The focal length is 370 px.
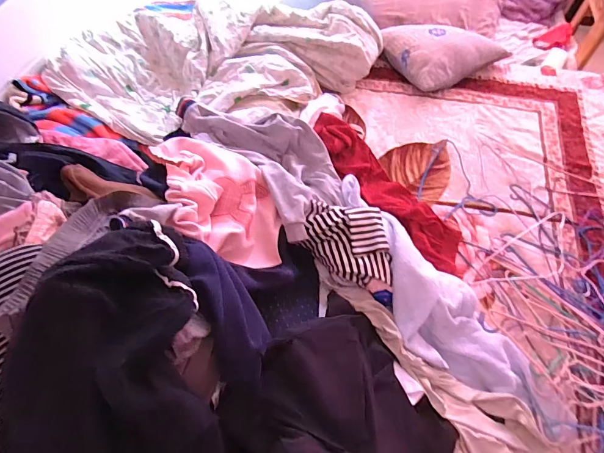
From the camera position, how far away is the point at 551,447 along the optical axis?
2.478 ft

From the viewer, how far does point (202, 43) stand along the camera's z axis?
1264 millimetres

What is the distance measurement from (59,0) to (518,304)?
5.516 ft

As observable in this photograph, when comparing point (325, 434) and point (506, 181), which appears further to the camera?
point (506, 181)

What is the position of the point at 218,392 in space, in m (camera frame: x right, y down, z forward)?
(-0.156, 0.311, 0.684)

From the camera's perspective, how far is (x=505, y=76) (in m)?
1.473

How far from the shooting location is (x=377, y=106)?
4.490 feet

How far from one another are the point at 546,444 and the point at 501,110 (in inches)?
42.97

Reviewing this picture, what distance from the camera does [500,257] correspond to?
1.030m

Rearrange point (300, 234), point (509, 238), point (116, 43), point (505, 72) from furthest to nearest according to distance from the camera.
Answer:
1. point (505, 72)
2. point (116, 43)
3. point (509, 238)
4. point (300, 234)

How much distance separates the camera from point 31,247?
58.7cm

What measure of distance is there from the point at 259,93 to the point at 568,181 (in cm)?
102.8

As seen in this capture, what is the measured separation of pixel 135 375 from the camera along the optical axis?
482 millimetres

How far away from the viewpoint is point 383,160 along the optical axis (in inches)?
48.27

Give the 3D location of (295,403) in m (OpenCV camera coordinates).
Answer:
(-0.011, 0.320, 0.661)

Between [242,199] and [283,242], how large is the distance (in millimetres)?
137

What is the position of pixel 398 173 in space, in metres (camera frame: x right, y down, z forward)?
(0.316, -0.175, 1.197)

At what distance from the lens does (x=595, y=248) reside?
1.036 m

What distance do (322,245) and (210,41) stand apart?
85.0 centimetres

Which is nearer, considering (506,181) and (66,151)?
(66,151)

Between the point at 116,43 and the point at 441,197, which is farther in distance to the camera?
the point at 116,43

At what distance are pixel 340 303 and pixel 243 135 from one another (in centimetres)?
55.5

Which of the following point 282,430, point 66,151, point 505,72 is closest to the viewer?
point 282,430
